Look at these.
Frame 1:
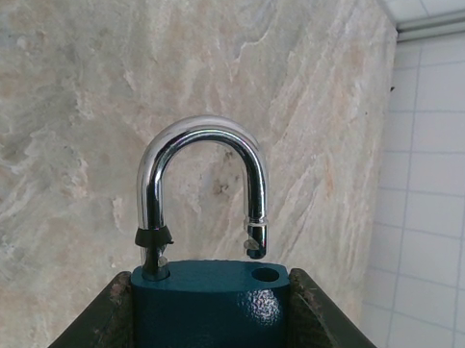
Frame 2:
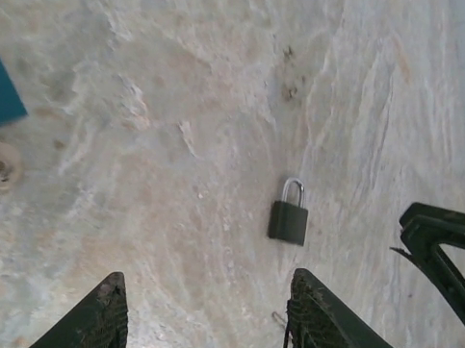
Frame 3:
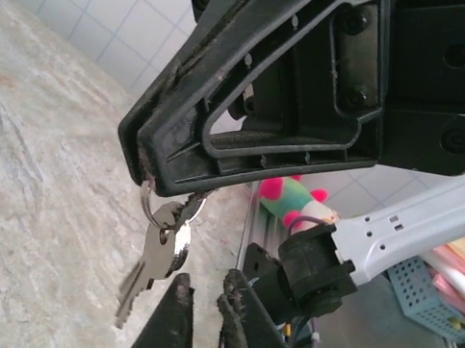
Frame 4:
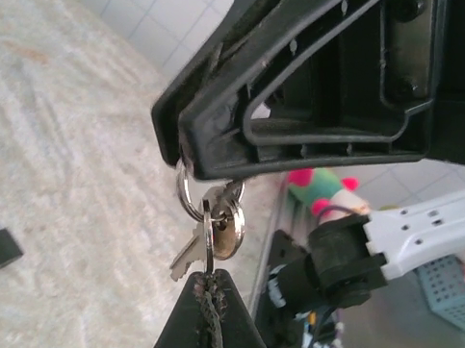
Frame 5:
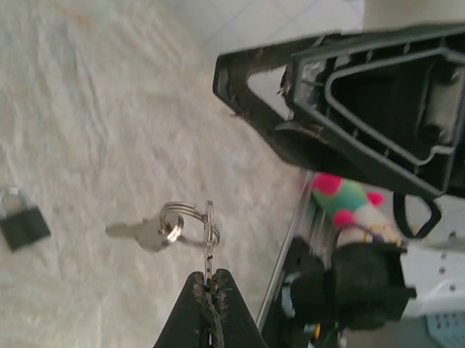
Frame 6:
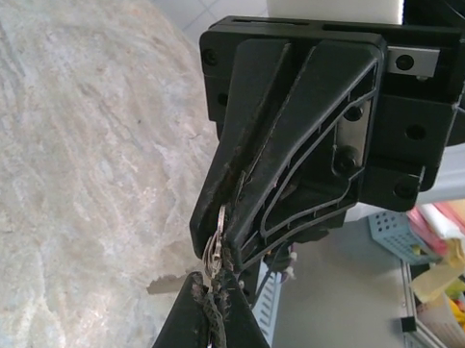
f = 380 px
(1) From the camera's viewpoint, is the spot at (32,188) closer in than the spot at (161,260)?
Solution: yep
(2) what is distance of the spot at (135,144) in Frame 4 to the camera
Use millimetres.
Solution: 486
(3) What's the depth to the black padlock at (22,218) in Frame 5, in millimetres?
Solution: 290
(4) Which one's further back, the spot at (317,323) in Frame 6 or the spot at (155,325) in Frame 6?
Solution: spot at (317,323) in Frame 6
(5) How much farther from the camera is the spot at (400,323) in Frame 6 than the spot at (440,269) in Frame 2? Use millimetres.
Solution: 584
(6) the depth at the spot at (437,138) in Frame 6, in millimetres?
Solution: 143
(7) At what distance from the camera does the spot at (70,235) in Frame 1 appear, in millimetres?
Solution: 233
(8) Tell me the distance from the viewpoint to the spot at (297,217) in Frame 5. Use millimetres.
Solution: 600
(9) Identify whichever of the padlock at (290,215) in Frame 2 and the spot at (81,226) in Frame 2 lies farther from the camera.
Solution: padlock at (290,215) in Frame 2
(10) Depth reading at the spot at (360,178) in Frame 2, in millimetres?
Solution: 368
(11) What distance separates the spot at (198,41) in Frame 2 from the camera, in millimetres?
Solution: 244
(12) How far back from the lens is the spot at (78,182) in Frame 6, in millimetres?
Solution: 351
